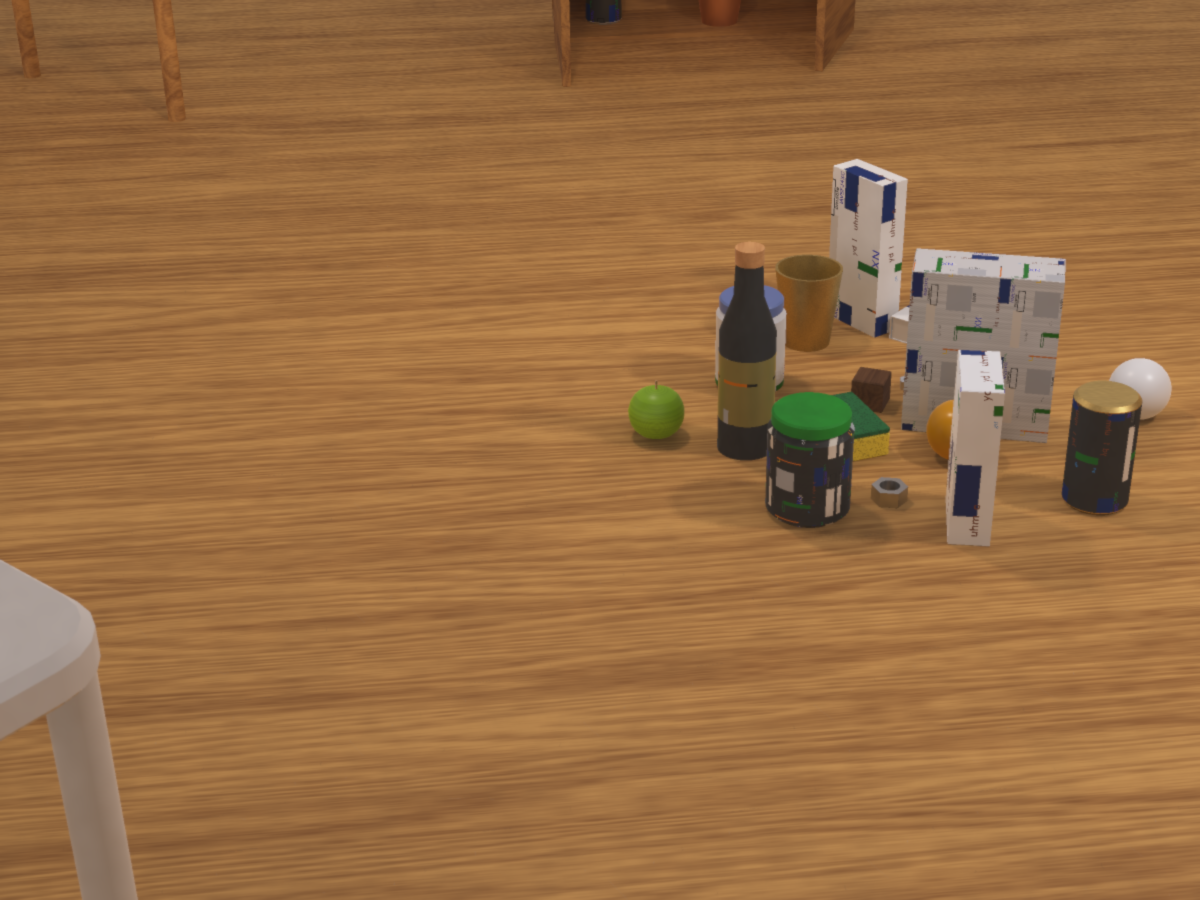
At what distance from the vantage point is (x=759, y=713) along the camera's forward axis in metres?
1.598

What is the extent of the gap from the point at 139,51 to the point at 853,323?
5.366 feet

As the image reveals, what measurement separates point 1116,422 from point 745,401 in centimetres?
37.5

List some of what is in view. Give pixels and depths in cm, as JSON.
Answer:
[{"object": "box", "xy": [974, 447], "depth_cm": 177.6}, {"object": "jar", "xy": [809, 459], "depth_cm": 181.8}]

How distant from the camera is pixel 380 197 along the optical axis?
267.5 cm

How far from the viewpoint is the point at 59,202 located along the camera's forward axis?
2678 millimetres

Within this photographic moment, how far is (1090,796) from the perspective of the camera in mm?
1495

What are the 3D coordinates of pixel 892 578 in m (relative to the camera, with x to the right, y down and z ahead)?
(0.278, 0.122, 1.779)

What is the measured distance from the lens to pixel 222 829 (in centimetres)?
147.7

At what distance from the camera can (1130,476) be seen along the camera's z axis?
186.5 cm

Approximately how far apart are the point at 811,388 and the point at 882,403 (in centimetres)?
9.7

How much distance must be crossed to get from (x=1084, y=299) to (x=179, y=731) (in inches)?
50.62

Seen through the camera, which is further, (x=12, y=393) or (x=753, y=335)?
(x=12, y=393)

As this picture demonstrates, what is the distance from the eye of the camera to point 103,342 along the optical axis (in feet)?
7.434

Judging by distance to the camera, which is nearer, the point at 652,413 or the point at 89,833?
the point at 89,833

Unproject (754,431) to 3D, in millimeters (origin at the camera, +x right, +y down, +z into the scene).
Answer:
(162, -19, 1969)

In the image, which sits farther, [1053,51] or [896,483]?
[1053,51]

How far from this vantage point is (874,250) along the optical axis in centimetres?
219.5
